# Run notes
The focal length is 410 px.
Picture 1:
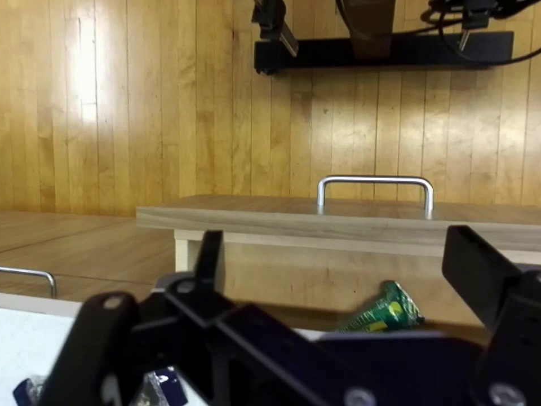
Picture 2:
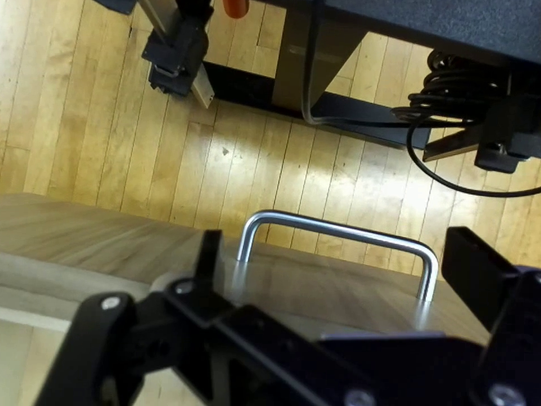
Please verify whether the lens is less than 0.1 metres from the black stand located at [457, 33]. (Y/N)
N
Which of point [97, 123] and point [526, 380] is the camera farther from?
Point [97, 123]
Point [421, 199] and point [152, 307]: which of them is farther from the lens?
Point [421, 199]
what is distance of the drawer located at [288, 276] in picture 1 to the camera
0.47 metres
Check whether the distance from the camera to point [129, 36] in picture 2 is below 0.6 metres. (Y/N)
N
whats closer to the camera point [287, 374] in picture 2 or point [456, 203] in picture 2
Point [287, 374] in picture 2
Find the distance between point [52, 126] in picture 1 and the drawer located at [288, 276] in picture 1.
1.02 metres
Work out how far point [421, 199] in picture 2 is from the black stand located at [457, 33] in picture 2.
0.81 metres
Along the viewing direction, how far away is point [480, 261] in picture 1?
0.14 metres
